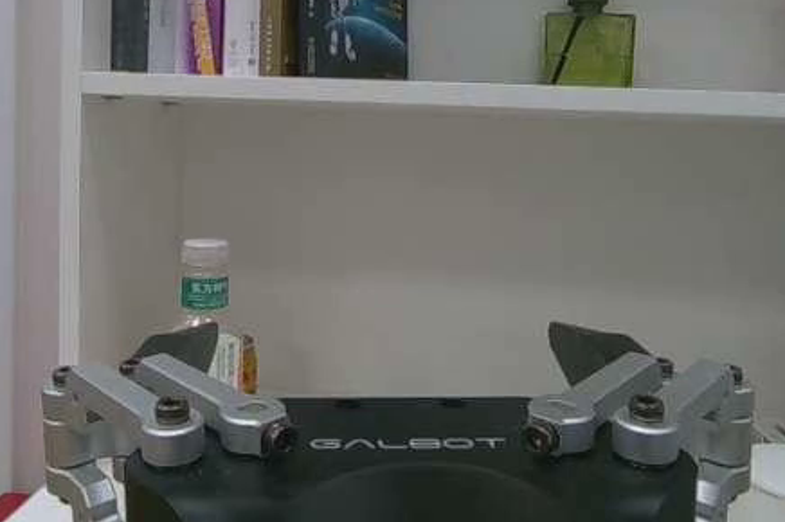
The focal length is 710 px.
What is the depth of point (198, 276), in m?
0.606
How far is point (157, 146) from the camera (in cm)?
75.0
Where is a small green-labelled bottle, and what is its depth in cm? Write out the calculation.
Position in the image: (600, 60)
Endpoints: (545, 34), (635, 37)
Apparent size = sqrt((635 - 545)^2 + (37 - 34)^2) = 90 px
True size ≈ 9.0 cm
Depth = focal length * true size / apparent size = 710 * 9.0 / 90 = 71.0 cm
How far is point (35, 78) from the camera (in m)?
0.854
